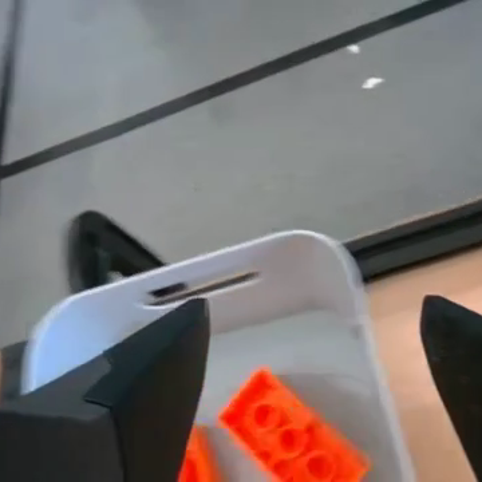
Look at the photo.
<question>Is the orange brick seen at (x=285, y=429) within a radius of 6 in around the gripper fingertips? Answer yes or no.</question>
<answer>Yes</answer>
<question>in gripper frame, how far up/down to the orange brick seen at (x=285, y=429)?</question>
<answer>Down by 3.3 in</answer>
